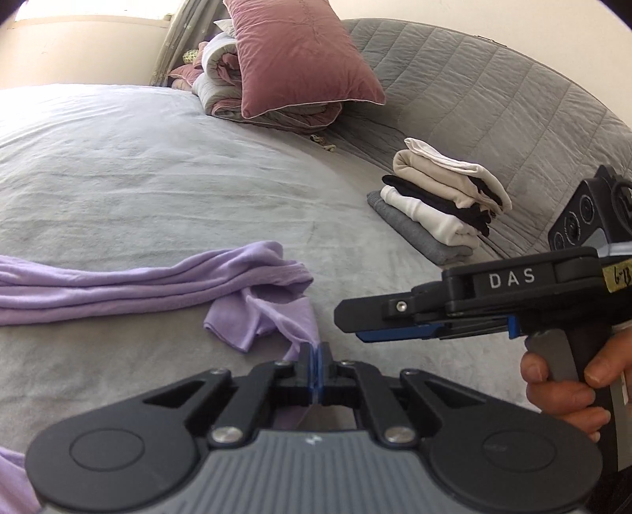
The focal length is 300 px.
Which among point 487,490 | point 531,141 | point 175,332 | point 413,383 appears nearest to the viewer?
point 487,490

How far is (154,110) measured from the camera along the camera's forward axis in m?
0.627

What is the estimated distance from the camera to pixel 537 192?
22.33 inches

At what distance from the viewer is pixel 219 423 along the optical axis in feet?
0.211

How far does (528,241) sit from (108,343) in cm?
82.4

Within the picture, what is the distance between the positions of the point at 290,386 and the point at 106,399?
10.6 cm

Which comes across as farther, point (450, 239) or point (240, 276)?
point (450, 239)

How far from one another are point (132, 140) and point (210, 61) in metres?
0.539

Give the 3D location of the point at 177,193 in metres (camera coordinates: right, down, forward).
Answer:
(-0.163, -0.103, 0.317)

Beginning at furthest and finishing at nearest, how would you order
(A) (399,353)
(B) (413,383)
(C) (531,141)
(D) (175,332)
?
(C) (531,141)
(A) (399,353)
(D) (175,332)
(B) (413,383)

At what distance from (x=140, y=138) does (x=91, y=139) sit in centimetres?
9.4

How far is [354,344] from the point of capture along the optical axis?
0.741ft

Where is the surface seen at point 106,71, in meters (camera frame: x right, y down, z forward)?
(-1.508, -1.514, 1.334)

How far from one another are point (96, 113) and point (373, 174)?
0.747 meters

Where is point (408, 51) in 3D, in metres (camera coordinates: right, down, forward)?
(0.363, -0.874, 0.839)

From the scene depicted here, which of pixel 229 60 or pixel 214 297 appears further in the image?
pixel 229 60

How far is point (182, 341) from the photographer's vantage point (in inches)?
6.61

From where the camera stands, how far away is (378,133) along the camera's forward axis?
90.5cm

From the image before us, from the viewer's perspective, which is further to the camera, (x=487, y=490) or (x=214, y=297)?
(x=214, y=297)

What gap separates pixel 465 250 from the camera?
507mm

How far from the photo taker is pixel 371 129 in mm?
923

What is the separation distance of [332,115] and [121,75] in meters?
1.800

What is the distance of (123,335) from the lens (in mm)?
151
